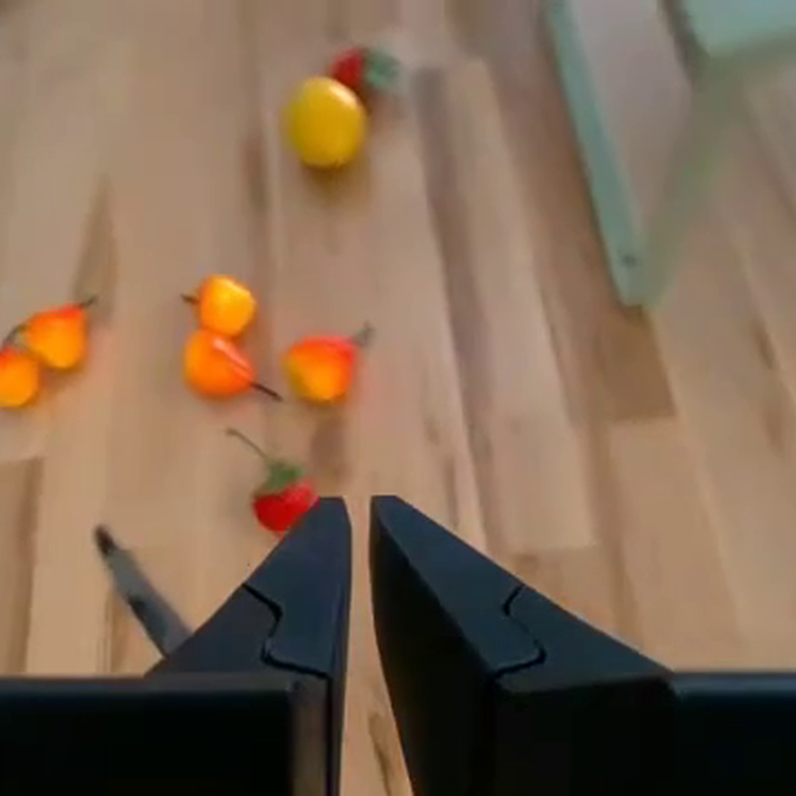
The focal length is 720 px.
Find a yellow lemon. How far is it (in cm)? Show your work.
Pixel: (326, 120)
Opposite edges: (327, 78), (327, 166)
Apparent size = 166 - 78 = 88 px
Real size ~ 4.5 cm
Depth = focal length * real size / apparent size = 720 * 4.5 / 88 = 36.8 cm
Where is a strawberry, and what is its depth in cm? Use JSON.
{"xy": [281, 498], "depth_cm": 31.7}
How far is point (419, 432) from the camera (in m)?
0.330
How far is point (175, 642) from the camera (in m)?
0.323
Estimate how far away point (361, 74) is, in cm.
38.8
